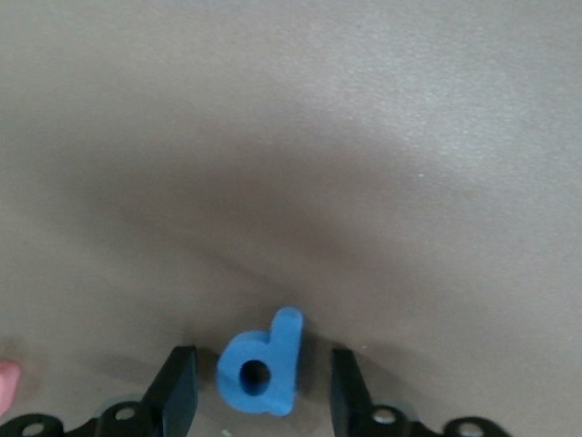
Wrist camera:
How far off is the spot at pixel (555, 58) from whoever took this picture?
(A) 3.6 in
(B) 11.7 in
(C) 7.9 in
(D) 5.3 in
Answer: (D)
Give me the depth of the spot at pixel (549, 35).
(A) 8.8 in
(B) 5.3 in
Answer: (B)
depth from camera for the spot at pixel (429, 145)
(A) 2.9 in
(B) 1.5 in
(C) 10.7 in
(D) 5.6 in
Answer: (D)
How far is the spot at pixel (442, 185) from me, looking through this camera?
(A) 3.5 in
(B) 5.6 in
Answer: (B)
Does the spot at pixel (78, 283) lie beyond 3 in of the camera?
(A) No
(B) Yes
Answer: (B)
